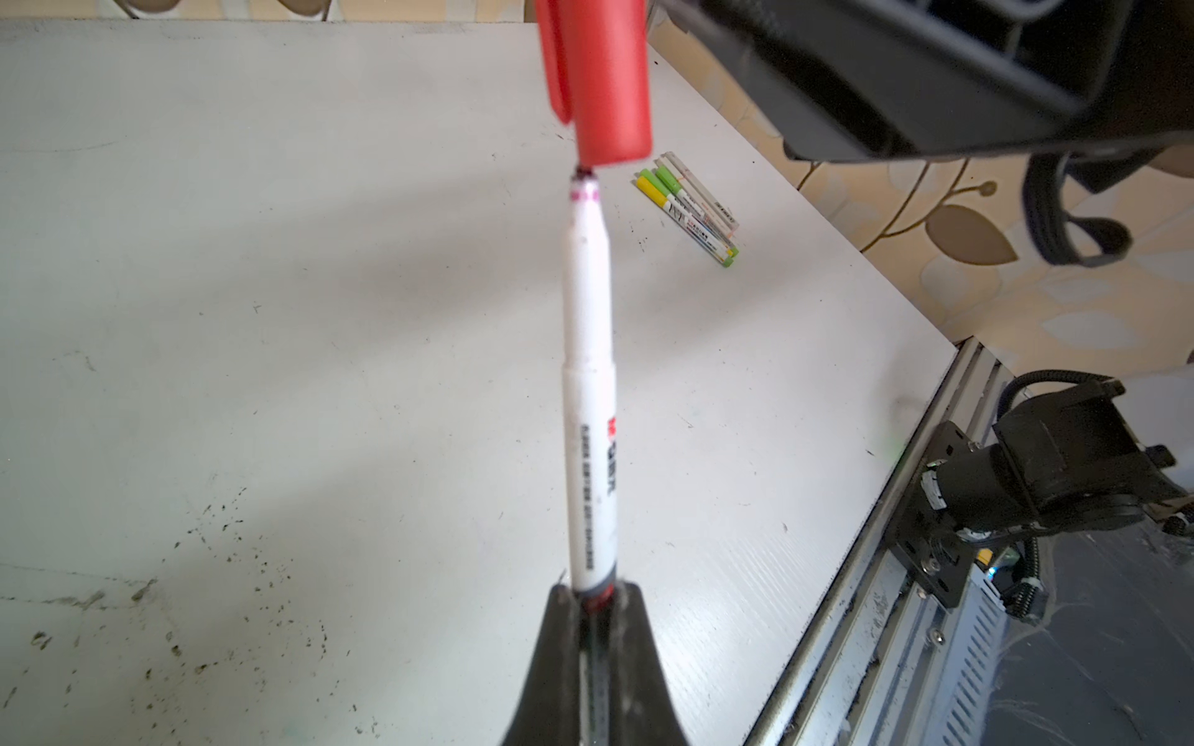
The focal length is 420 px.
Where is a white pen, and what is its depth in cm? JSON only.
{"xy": [591, 428], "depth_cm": 8.4}
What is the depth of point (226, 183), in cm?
31.5
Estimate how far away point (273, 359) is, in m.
0.267
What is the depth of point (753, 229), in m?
0.529
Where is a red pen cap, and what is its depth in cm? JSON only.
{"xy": [591, 32], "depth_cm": 5.2}
